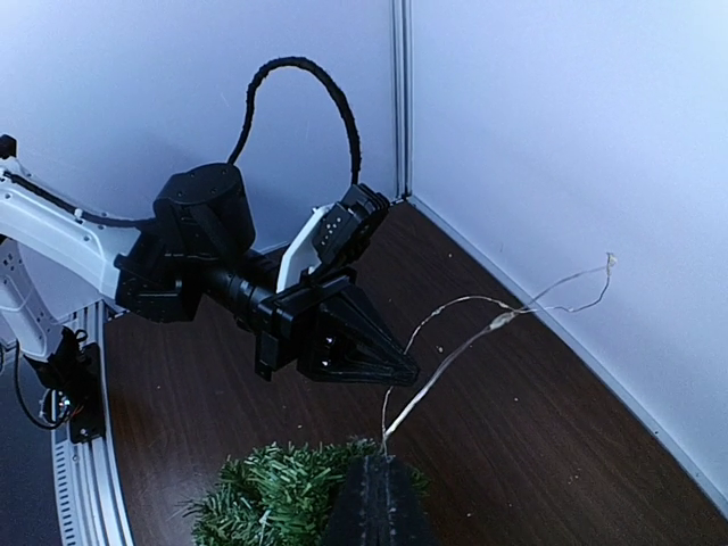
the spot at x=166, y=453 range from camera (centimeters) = 45.6
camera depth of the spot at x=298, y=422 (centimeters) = 49.8
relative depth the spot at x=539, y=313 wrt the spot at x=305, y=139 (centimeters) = -9.9
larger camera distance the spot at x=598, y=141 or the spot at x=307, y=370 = spot at x=598, y=141
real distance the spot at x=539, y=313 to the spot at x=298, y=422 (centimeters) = 42.8
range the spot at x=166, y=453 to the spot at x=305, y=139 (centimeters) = 59.9
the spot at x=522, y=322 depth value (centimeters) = 60.1
